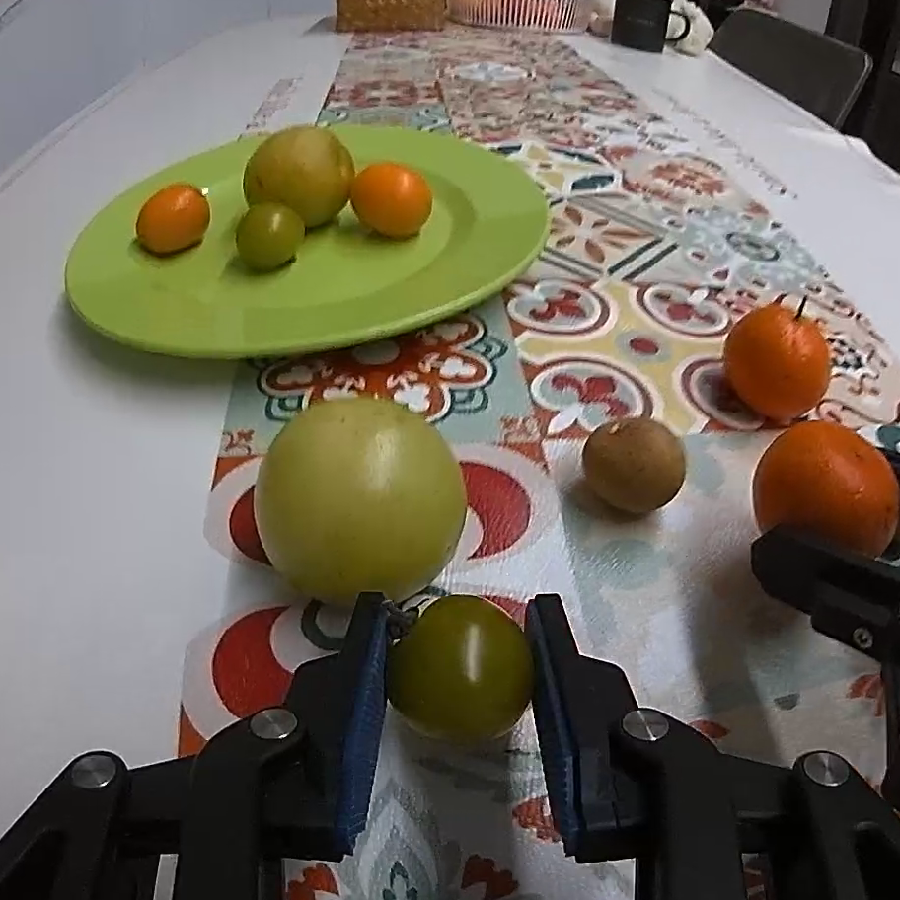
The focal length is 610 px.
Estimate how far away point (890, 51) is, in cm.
121.3
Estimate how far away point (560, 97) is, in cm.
46.4
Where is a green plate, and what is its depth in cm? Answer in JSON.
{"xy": [466, 262], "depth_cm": 22.7}
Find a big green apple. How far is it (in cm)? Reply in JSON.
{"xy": [359, 510], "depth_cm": 11.9}
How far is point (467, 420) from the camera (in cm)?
18.9
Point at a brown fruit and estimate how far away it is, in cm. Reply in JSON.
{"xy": [634, 466], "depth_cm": 15.2}
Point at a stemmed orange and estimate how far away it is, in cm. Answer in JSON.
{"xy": [777, 362], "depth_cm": 17.8}
